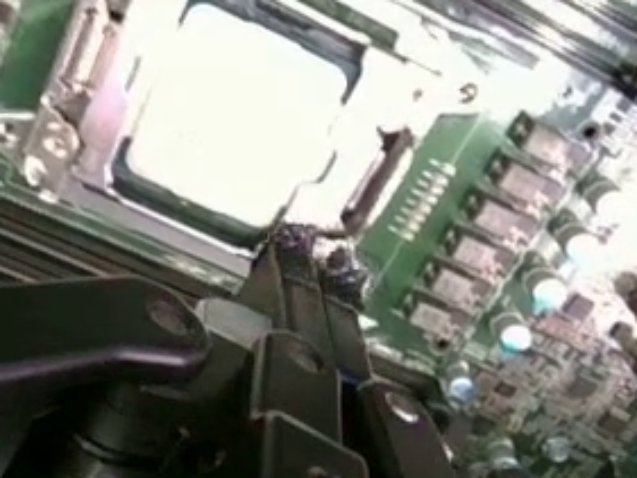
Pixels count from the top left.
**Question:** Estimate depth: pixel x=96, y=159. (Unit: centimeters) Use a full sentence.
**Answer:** The z-distance from the camera to pixel x=96, y=159 is 21.2 cm.

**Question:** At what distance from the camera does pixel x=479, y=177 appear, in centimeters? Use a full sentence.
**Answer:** Seen from the camera, pixel x=479, y=177 lies at a depth of 22.9 cm.

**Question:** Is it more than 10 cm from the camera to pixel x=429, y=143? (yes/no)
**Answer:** Yes.

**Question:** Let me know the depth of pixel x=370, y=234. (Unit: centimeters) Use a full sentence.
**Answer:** The camera is separated from pixel x=370, y=234 by 23.4 cm.

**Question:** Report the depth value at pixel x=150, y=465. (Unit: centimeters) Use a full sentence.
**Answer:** Pixel x=150, y=465 appears at a camera distance of 10.6 cm.

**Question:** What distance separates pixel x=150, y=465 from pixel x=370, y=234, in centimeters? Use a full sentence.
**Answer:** The vector from pixel x=150, y=465 to pixel x=370, y=234 has a length of 13.5 cm.

